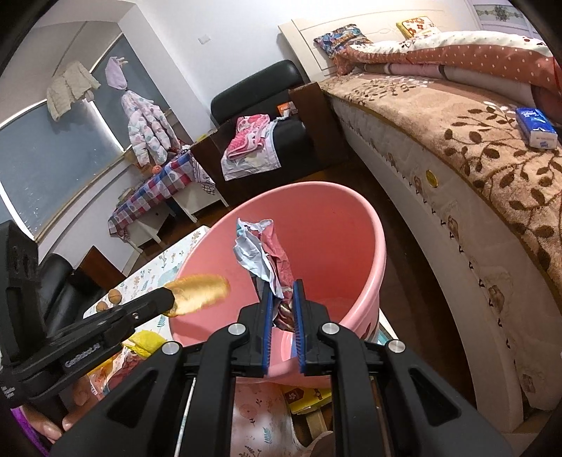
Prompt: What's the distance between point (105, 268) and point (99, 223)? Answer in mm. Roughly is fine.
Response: Approximately 1009 millimetres.

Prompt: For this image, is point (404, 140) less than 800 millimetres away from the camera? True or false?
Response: True.

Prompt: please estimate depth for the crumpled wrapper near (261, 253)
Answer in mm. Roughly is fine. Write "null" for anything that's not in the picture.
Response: Approximately 123 millimetres.

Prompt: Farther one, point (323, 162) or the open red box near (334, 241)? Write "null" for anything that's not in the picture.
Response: null

